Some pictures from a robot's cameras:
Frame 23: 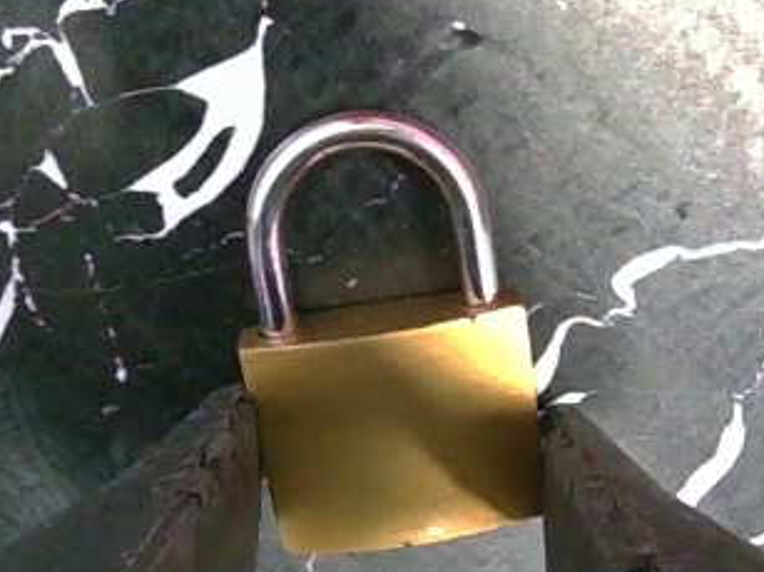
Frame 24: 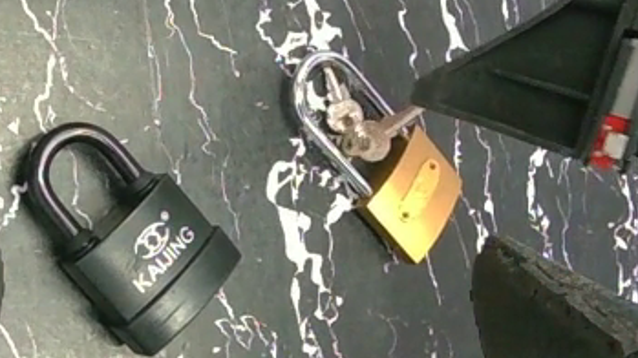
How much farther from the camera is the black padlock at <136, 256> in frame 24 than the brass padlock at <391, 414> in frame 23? 15.6 cm
